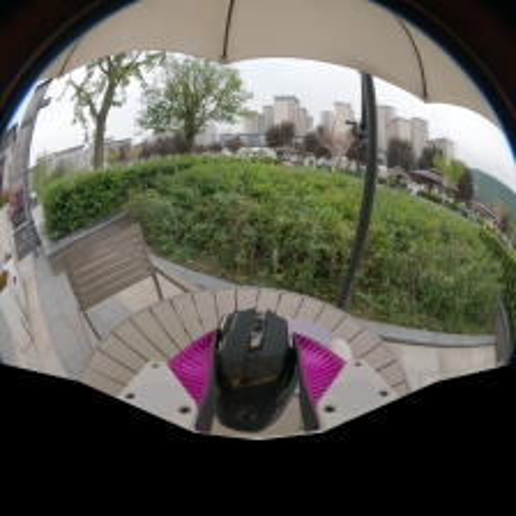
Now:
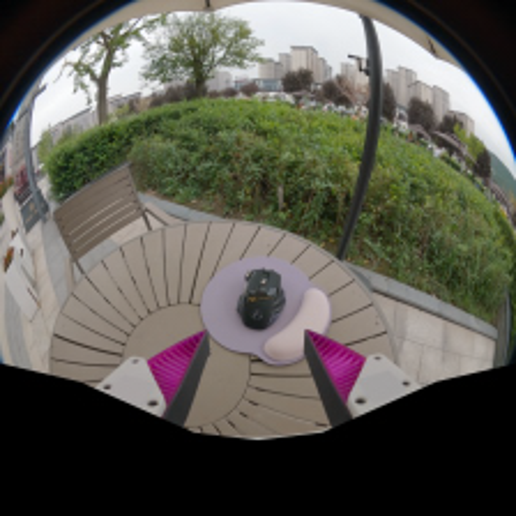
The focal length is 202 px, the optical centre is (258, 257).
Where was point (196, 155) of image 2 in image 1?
[192, 215]
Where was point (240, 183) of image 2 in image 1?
[236, 245]
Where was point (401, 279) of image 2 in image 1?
[393, 322]
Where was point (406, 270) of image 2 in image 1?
[397, 313]
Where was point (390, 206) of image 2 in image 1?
[378, 258]
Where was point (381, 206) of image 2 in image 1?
[369, 259]
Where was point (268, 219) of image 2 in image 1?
[264, 281]
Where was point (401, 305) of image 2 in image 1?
[396, 344]
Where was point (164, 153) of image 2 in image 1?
[161, 210]
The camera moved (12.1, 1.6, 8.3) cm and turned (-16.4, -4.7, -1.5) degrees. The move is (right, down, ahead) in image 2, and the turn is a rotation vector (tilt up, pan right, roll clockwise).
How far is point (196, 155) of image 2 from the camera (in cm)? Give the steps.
Same point in image 1: (192, 215)
Lens distortion: too large to triangulate
Estimated depth ≈ 203.9 cm
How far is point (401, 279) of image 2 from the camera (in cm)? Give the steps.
Same point in image 1: (393, 322)
Lens distortion: too large to triangulate
Estimated depth ≈ 137.4 cm
